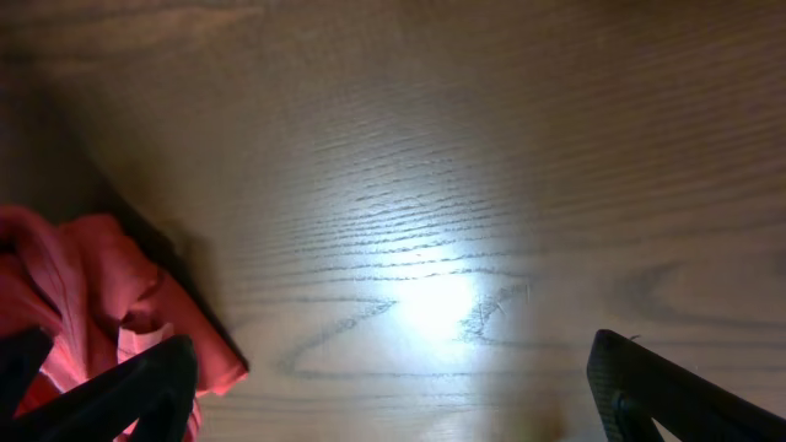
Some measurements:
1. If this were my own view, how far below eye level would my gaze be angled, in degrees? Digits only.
66
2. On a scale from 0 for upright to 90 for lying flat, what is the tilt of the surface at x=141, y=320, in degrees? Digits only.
39
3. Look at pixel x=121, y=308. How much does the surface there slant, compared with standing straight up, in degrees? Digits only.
62
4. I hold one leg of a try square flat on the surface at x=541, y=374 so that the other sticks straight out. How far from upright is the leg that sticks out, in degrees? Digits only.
0
